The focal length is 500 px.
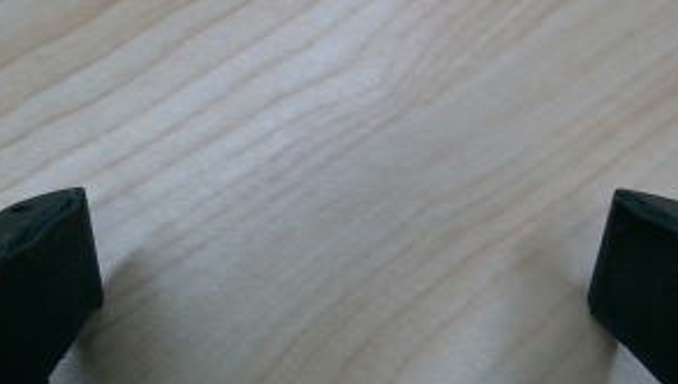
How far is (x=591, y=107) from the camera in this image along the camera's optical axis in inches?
4.57

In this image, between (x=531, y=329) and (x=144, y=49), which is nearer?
(x=531, y=329)

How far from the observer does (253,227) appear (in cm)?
9.9

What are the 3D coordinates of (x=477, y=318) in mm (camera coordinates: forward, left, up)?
(94, -26, -24)

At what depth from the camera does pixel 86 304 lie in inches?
3.11

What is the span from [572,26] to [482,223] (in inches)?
2.30

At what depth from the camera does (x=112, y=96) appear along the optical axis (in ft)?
0.361

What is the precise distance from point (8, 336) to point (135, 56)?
7.5 centimetres

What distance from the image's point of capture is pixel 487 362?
91 millimetres

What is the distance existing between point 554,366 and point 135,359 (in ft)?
0.249

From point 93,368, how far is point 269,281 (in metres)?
0.035

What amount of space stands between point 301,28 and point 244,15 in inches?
0.57

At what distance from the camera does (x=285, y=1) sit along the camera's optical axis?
0.409ft

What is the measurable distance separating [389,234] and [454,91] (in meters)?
0.038

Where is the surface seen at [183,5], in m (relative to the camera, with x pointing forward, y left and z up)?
(0.122, 0.038, 0.045)

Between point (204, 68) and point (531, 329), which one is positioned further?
point (204, 68)

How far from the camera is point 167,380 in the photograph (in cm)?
8.6

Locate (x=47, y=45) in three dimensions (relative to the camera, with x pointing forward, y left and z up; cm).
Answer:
(11.5, 6.8, 3.4)

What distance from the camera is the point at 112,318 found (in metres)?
0.090

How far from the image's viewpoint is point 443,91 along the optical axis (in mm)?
116

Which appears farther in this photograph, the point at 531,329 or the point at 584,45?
the point at 584,45
